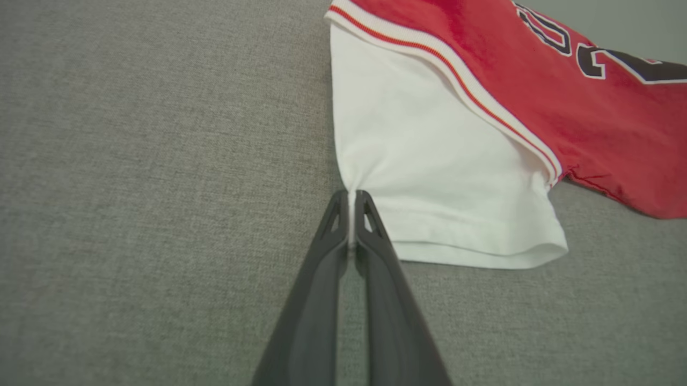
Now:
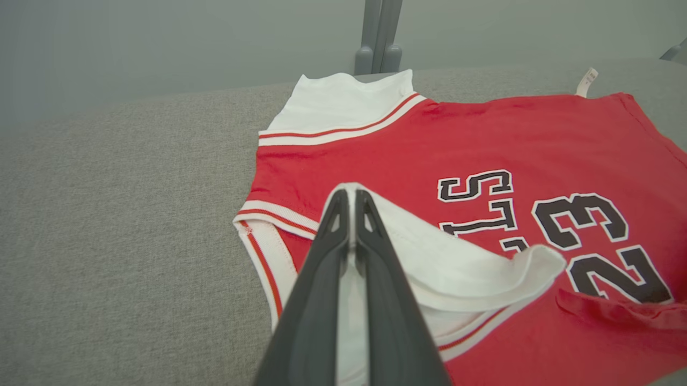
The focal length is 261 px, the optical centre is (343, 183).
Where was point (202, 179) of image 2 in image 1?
out of view
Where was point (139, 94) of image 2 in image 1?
out of view
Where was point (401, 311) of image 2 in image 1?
on the gripper
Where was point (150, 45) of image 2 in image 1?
out of view
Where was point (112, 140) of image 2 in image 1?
out of view
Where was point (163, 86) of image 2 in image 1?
out of view
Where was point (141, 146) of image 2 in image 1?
out of view
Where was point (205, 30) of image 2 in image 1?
out of view
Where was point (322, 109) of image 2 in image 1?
out of view
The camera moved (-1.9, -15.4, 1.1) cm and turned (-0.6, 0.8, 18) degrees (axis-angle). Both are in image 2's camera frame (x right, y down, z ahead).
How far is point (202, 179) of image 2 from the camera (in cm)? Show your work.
Same point in image 1: out of view, so can't triangulate
Depth: about 20.9 cm
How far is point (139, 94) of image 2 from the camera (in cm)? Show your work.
Same point in image 1: out of view, so can't triangulate
Depth: about 53.9 cm
